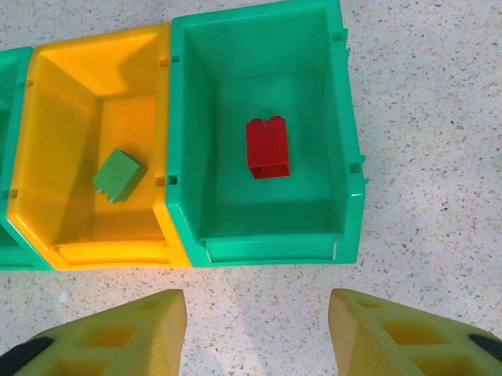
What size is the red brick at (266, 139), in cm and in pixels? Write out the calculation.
Physical size ≈ 4.8 cm
Opposite edges: (265, 119), (269, 177)
Apparent size = √((269 - 265)² + (177 - 119)²) = 58 px
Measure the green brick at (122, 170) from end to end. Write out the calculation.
Physical size ≈ 3.9 cm
Opposite edges: (106, 194), (132, 158)
Apparent size = √((132 - 106)² + (194 - 158)²) = 44 px
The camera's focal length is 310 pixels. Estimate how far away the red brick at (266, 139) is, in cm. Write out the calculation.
Distance from the camera = focal length · physical size / apparent size = 310 · 4.8 / 58 = 25.7 cm
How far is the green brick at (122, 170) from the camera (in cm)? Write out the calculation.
Distance from the camera = focal length · physical size / apparent size = 310 · 3.9 / 44 = 27.5 cm
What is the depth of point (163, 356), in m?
0.07
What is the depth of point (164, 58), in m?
0.22
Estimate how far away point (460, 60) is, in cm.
25.9
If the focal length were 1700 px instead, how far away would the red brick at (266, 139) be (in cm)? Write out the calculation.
Distance from the camera = focal length · physical size / apparent size = 1700 · 4.8 / 58 = 140.7 cm
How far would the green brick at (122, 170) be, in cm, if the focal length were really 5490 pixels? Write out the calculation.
Distance from the camera = focal length · physical size / apparent size = 5490 · 3.9 / 44 = 486.6 cm
